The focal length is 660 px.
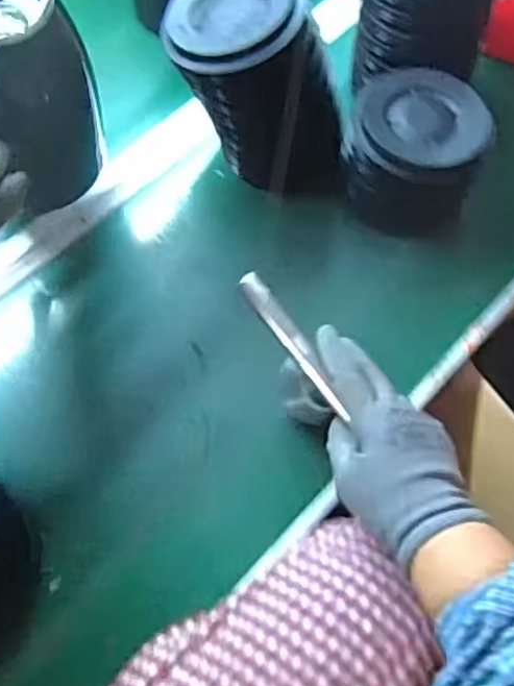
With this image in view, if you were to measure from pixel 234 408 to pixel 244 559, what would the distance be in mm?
116

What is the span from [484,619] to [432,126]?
1.266ft

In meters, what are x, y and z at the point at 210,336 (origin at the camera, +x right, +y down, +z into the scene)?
(-0.044, -0.009, 0.597)

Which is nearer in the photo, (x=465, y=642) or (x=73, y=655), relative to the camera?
(x=465, y=642)

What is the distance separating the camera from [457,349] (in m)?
0.606

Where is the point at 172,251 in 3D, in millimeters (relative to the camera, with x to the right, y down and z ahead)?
(-83, -91, 632)

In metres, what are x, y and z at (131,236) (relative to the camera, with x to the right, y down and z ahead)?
(-0.124, -0.107, 0.635)

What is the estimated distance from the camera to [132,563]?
53.7 centimetres

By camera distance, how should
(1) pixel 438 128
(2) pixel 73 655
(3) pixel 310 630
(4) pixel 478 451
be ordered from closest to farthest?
1. (3) pixel 310 630
2. (2) pixel 73 655
3. (1) pixel 438 128
4. (4) pixel 478 451

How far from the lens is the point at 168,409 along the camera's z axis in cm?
57.5

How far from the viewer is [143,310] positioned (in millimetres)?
609

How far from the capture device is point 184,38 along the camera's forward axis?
0.511 m

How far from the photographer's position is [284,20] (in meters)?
0.498

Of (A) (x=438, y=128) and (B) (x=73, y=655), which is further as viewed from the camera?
(A) (x=438, y=128)

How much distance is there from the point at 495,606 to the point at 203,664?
0.195m

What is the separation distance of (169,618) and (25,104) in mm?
398

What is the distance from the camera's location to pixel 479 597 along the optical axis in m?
0.381

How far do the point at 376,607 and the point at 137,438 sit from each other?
0.732 feet

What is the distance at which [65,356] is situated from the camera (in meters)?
0.584

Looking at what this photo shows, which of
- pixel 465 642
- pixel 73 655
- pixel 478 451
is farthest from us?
pixel 478 451

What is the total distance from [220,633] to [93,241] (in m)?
0.357

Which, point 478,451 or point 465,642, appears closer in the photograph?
point 465,642

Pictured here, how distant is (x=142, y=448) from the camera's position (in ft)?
1.851
